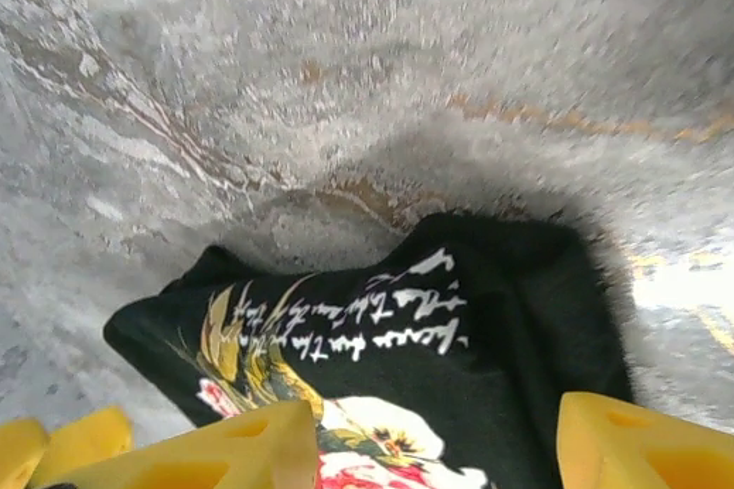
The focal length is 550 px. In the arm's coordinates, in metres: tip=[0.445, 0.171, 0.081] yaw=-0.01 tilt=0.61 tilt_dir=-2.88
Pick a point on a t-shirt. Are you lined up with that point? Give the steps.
T-shirt: pixel (433, 358)
Going straight down, the gripper lands at: (556, 262)
Offset right in the picture ~ -0.016 m
Offset up in the picture ~ -0.015 m
Picture right, in the arm's axes = (cos(yaw), sin(yaw)) = (cos(-0.01), sin(-0.01)) = (1.000, -0.010)
Picture up, in the arm's axes = (-sin(yaw), cos(yaw)) = (0.010, 1.000)
Move = offset right * picture right + offset up * picture up = -0.016 * (1.000, -0.010) + (-0.015) * (0.010, 1.000) = (-0.016, -0.015) m
New position = tip + move = (0.445, 0.171) + (-0.016, -0.015) = (0.429, 0.156) m
Length of the move = sqrt((-0.016)**2 + (-0.015)**2) = 0.022 m
Lined up (within 0.02 m)? 0.022 >= 0.02, so no
